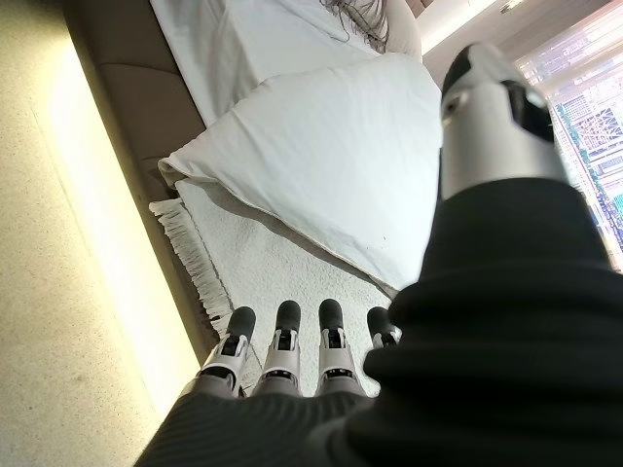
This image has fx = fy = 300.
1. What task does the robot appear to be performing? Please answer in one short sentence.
The robot appears to be reaching towards white bedding, possibly to arrange it.
2. farther from camera: the spot at pixel <114, 309> than the spot at pixel <50, 407>? Write 1 for yes and 0 for no.
1
3. Depth of the spot at <59, 292> from the viewer? I need it in inches. Digits only.
22.0
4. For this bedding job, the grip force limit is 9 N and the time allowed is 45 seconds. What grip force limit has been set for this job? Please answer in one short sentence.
The grip force limit is set to 9 N.
5. What is the depth value of the spot at pixel <290, 69>? I need it in inches. Digits only.
28.0
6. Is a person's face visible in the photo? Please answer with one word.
No
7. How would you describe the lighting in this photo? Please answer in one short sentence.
The scene is brightly lit, with a glowing strip of light on the left and daylight coming from the window area at the upper right.
